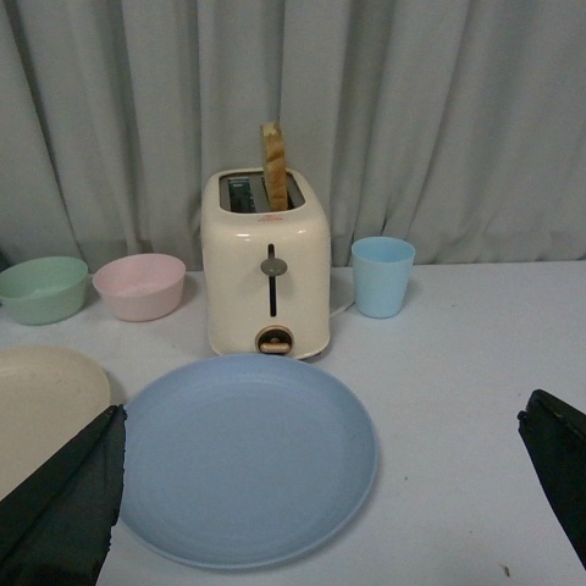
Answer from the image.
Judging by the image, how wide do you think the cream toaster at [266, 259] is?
approximately 12.9 cm
